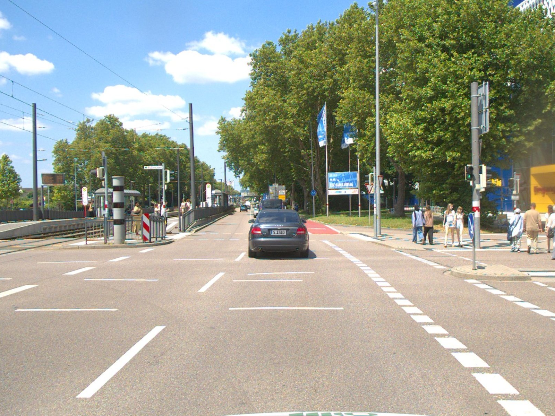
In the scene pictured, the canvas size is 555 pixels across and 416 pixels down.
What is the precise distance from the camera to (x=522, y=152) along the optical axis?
36.9 m

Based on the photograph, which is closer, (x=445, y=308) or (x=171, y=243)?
(x=445, y=308)

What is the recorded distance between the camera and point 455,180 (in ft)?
124

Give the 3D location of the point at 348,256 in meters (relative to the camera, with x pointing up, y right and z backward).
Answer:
(-1.37, 2.09, -16.54)

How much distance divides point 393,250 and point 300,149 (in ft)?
158

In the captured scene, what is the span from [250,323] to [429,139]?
31.9 metres

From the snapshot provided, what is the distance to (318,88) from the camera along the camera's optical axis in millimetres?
56609

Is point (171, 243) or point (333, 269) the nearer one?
point (333, 269)

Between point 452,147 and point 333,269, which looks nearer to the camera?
point 333,269

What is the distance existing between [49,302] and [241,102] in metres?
58.0

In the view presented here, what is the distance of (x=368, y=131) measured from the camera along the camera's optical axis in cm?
4754

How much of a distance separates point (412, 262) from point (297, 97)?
146 ft

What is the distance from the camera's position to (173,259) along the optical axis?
1623 cm

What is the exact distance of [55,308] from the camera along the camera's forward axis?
27.8ft

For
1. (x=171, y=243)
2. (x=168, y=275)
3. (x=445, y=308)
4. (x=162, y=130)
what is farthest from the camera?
(x=162, y=130)

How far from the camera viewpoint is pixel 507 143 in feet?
117

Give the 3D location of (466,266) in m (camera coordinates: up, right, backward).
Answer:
(-1.32, 4.43, -12.99)

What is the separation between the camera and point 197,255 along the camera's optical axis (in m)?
17.6

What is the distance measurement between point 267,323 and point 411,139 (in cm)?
3246

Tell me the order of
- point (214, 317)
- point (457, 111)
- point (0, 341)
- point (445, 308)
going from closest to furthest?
1. point (0, 341)
2. point (214, 317)
3. point (445, 308)
4. point (457, 111)

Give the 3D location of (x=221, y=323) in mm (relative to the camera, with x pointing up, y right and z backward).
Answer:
(-1417, -721, -7234)

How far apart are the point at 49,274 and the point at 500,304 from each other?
9.39 meters

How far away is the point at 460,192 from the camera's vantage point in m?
37.8
